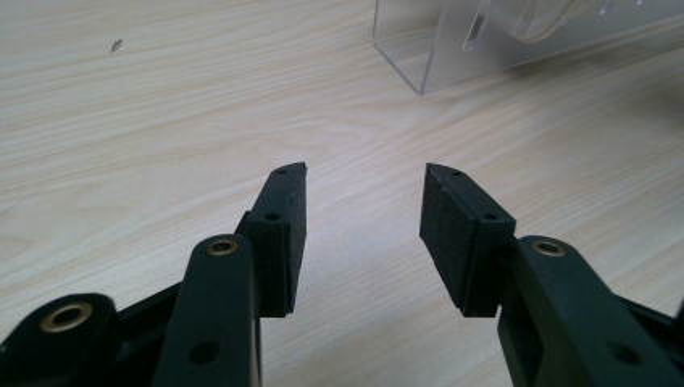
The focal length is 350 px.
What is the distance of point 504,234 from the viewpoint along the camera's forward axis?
7.9 cm

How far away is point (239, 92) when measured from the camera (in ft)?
0.731

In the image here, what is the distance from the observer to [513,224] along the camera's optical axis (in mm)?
78

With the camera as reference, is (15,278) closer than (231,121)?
Yes

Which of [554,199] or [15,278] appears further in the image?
[554,199]

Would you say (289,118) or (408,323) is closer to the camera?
(408,323)

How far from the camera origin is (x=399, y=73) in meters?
0.241

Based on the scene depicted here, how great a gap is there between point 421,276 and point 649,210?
134 mm

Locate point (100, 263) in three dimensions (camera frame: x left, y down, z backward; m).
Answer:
(0.108, 0.031, -0.155)

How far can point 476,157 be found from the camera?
201 millimetres

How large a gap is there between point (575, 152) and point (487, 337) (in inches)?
5.17

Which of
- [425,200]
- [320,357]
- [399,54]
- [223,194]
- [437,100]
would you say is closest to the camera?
[425,200]

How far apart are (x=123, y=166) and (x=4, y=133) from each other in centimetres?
7.6

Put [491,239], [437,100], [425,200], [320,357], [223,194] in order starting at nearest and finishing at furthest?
[491,239]
[425,200]
[320,357]
[223,194]
[437,100]

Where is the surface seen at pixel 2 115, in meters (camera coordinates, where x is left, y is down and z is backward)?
(0.198, -0.046, -0.203)

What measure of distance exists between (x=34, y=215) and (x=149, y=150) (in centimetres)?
5.9

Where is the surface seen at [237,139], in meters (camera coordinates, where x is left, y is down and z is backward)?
(0.060, -0.031, -0.200)

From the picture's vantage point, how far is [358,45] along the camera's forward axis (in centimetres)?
25.7

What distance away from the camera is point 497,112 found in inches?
8.80

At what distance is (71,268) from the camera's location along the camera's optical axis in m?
0.153

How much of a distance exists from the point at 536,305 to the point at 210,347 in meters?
0.056

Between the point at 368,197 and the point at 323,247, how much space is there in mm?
37

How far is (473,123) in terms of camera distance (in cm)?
21.7
